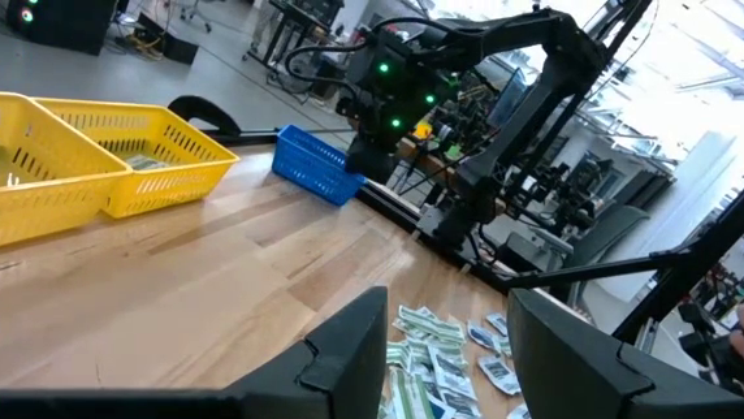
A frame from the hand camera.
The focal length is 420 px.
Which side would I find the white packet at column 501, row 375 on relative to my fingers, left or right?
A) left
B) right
B) right
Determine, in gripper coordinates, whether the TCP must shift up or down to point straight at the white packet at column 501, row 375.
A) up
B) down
B) down
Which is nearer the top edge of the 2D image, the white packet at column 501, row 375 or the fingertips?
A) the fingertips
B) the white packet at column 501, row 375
A) the fingertips
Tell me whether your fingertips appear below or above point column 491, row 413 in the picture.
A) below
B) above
B) above
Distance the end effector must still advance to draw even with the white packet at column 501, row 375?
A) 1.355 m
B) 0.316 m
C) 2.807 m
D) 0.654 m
B) 0.316 m
